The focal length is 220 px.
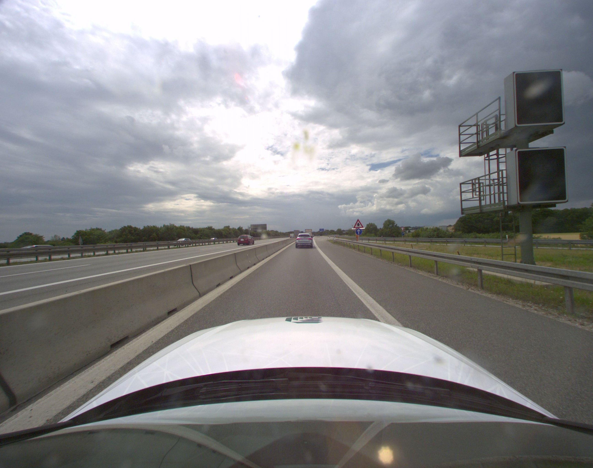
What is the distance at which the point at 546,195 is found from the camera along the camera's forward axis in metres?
6.48

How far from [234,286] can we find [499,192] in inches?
342

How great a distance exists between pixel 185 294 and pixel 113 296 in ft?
5.77

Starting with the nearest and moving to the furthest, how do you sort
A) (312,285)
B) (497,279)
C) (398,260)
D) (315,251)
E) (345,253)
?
(312,285)
(497,279)
(398,260)
(345,253)
(315,251)

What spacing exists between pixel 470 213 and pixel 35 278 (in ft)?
55.4

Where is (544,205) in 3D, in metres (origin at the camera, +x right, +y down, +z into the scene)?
(7.68, -0.84, 6.99)

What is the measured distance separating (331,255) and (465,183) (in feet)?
28.4

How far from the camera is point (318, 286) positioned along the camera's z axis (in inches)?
253

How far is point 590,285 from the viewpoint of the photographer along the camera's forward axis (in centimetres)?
368

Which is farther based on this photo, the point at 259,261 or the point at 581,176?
the point at 259,261

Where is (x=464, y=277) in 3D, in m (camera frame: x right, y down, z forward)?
(5.58, 1.53, 7.57)

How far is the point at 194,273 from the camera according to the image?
5.69 meters

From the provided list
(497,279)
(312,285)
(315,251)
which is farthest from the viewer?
(315,251)

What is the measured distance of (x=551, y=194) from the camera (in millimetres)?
6506

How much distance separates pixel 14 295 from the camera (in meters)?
5.97

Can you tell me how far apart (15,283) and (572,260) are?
77.2ft

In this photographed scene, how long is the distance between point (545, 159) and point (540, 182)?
0.68 metres

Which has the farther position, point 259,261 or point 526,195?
point 259,261

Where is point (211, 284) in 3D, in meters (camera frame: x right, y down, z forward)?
(-2.51, 1.44, 6.21)

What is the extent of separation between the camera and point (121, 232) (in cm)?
7715

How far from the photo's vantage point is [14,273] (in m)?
9.59

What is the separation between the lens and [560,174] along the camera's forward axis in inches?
255

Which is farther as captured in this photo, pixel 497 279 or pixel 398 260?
pixel 398 260
